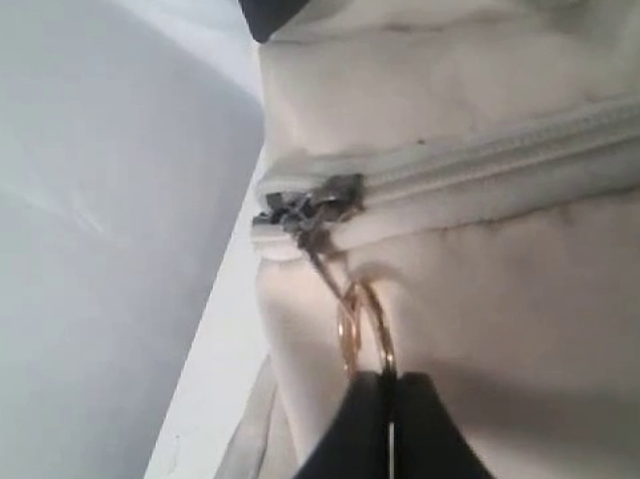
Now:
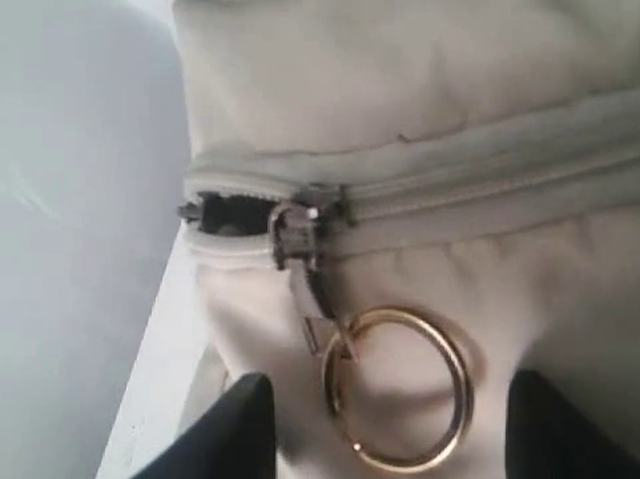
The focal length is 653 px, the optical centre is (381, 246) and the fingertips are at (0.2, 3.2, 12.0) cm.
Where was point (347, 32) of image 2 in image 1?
[390, 62]
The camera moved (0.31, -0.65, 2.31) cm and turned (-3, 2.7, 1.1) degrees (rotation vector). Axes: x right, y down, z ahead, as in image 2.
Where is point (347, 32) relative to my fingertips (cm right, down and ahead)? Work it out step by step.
Same point in image 1: (390, 62)
Lens distortion: small
With the camera's turn undone = (390, 62) rotated by (3, -2.7, -1.1) degrees = (355, 25)
Parallax in x = 355 - 347 = 8 px, too small to triangulate
Depth ≈ 11.8 cm
Right of the camera = (x - centre x) × depth / focal length = (347 - 381) × 11.8 / 653 = -0.6 cm
Down from the camera = (y - centre y) × depth / focal length = (32 - 246) × 11.8 / 653 = -3.9 cm
From the fingertips = (right, down, depth) - fingertips = (-0.6, -3.9, 11.8) - (0.2, 3.2, 12.0) = (-0.8, -7.1, -0.2) cm
Is that point where the fingertips would close? no
